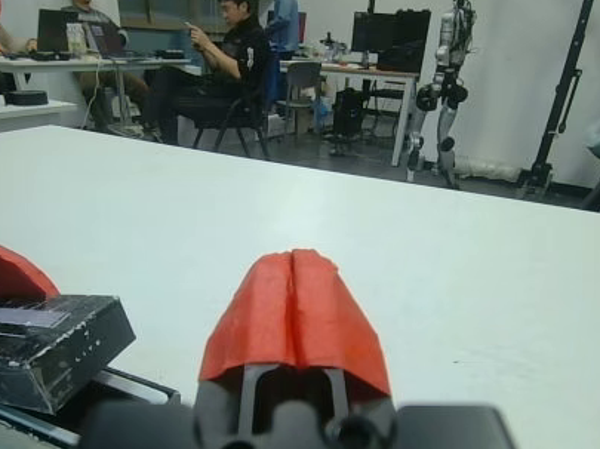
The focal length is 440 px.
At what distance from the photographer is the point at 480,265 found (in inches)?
17.57

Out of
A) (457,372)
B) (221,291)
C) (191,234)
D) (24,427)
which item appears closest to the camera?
(24,427)

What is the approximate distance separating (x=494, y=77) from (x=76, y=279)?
3.166 metres

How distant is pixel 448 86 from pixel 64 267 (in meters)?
2.845

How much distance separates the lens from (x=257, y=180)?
2.319 ft

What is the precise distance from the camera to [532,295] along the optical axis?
0.389m

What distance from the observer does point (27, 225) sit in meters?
0.455

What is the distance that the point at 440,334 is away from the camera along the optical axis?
0.315 metres

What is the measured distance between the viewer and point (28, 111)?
38.99 inches

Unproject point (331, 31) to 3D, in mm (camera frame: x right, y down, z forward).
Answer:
(246, -1519, 3886)

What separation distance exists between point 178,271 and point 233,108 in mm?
2362

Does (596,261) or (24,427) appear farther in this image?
(596,261)

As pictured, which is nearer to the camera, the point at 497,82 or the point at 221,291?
the point at 221,291

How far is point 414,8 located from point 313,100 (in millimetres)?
949

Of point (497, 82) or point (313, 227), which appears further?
point (497, 82)

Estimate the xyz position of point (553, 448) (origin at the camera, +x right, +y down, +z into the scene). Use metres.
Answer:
(0.131, 0.114, 0.214)

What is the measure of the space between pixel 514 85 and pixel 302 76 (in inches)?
52.38

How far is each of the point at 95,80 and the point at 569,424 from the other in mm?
3055

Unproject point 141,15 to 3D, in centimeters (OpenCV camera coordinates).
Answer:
(-123.5, -159.7, 372.9)

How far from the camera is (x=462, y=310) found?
1.155ft

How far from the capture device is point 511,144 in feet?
9.980

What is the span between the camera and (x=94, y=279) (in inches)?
13.95

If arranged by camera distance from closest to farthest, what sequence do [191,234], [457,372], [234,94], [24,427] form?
1. [24,427]
2. [457,372]
3. [191,234]
4. [234,94]
